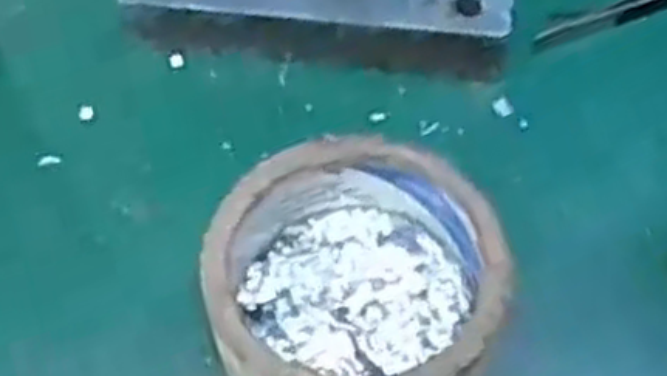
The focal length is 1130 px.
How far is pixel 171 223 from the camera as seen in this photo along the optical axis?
37.8cm

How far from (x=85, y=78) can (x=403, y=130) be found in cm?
11.8

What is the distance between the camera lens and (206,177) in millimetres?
387

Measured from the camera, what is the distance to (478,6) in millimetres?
395

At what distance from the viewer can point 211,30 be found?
0.416 m

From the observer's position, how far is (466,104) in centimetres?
40.1

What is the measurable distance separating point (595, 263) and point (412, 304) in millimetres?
63

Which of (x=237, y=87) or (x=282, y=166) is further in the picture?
(x=237, y=87)

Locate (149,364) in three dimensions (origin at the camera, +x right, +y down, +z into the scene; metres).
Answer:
(-0.057, 0.054, 0.349)

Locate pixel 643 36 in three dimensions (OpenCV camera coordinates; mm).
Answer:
(112, -55, 415)

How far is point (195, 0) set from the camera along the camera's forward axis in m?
0.398

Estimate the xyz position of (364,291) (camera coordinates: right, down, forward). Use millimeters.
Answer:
(9, 32, 351)

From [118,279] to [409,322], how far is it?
3.75 inches

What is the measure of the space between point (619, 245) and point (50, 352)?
0.185 m

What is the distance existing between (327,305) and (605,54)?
5.71 inches

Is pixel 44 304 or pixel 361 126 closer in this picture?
pixel 44 304

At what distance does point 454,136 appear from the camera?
396 millimetres

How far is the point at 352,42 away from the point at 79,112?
0.102 meters

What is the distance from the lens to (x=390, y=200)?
1.210ft

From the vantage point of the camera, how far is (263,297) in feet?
1.167
